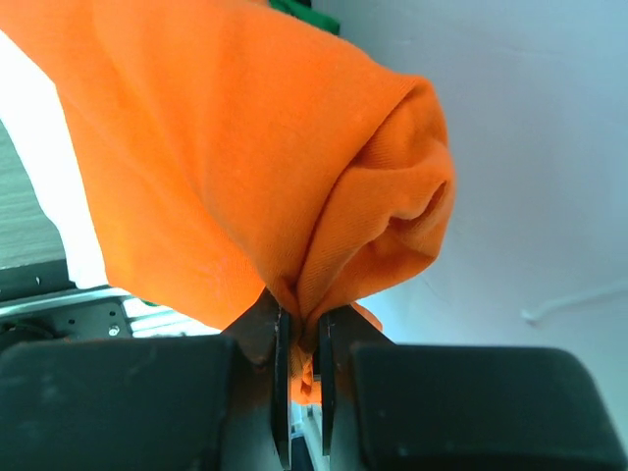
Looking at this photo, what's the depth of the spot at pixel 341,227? About 0.091 m
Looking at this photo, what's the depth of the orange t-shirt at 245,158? About 0.120 m
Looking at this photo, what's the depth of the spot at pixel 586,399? About 0.031 m
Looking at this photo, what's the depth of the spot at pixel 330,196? About 0.097 m
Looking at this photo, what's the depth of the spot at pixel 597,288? About 0.120 m
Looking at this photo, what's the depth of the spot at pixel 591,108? About 0.109 m
